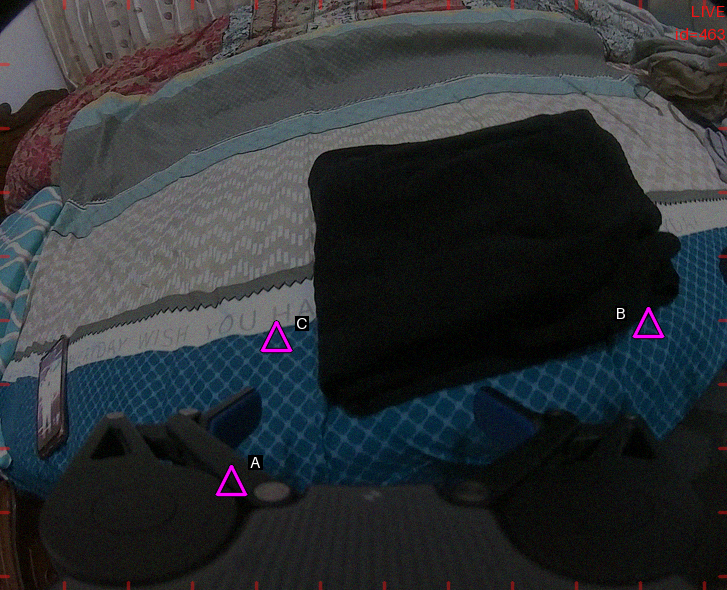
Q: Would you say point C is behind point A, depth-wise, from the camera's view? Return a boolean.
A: true
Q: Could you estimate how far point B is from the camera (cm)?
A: 19.1 centimeters
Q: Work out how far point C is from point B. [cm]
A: 28.0 centimeters
